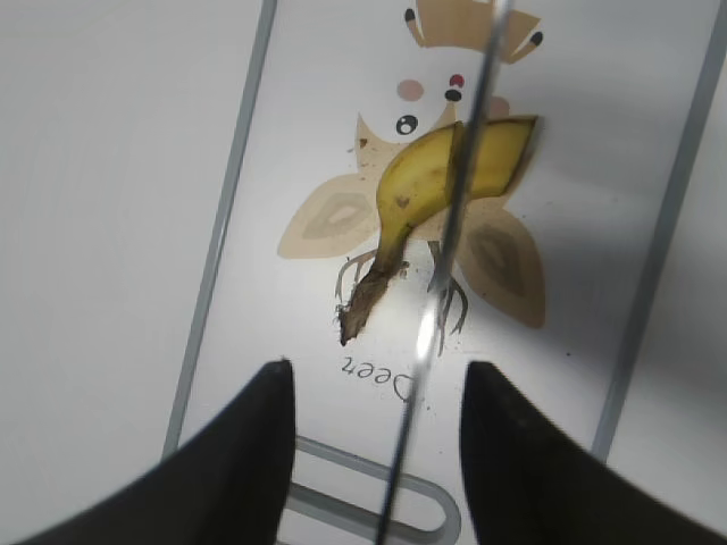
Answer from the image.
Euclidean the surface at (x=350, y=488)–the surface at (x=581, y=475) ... 25 cm
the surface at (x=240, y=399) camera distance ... 10 cm
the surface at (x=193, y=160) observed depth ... 31 cm
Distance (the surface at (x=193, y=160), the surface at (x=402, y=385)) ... 17 cm
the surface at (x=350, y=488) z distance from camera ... 30 cm
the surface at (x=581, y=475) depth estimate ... 8 cm
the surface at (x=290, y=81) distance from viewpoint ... 29 cm
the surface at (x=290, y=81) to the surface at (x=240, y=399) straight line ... 23 cm
